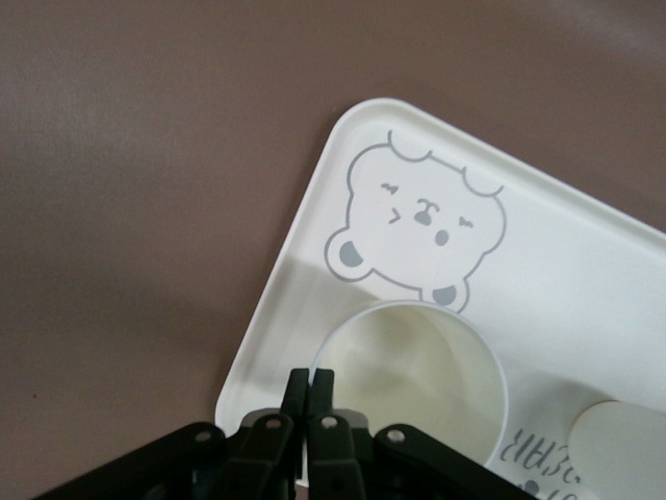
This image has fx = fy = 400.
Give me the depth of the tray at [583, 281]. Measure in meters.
Roughly 0.255m.
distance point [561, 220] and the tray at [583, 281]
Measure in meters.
Around 0.042m, point to point.
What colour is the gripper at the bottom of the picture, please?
Mostly black
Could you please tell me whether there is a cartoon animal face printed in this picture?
Yes, a cartoon bear-like face is printed in grey.
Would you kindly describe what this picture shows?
A black gripper is positioned over a round, open container on a white tray with a grey cartoon bear-like drawing, resting on a brown surface, with another pale object partly visible at the right edge.
